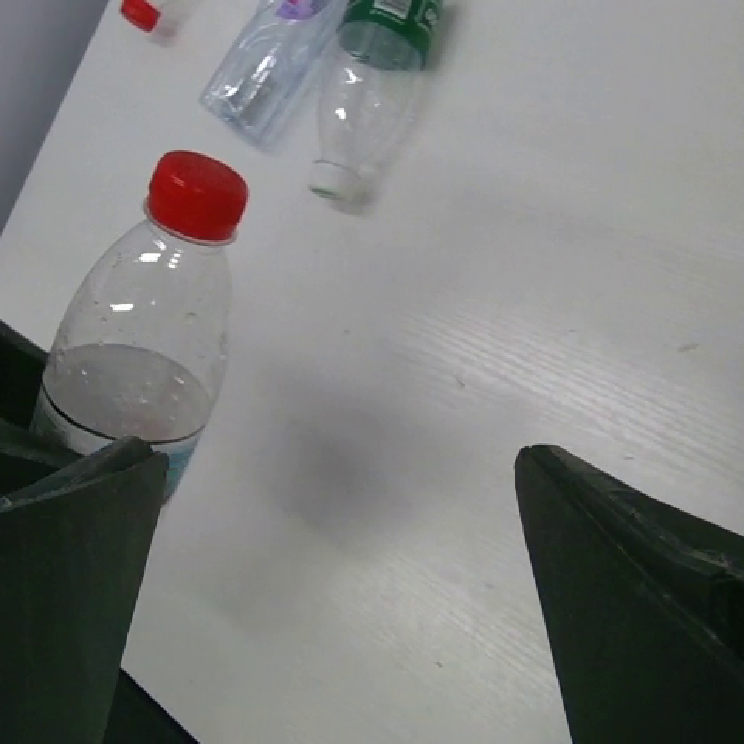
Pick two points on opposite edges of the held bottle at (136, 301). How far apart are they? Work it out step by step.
Actual size ≈ 5.5 cm
Endpoints: (85, 278), (226, 342)
Size in pixels = sqrt((226 - 85)^2 + (342 - 278)^2) = 155 px
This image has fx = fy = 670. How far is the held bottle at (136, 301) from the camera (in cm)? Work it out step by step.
Depth = focal length * actual size / size in pixels = 670 * 5.5 / 155 = 23.8 cm
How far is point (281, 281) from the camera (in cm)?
49.8
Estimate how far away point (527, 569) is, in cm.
38.4
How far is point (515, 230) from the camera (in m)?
0.423
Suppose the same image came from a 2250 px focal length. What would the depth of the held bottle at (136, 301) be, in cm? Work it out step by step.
Depth = focal length * actual size / size in pixels = 2250 * 5.5 / 155 = 79.8 cm
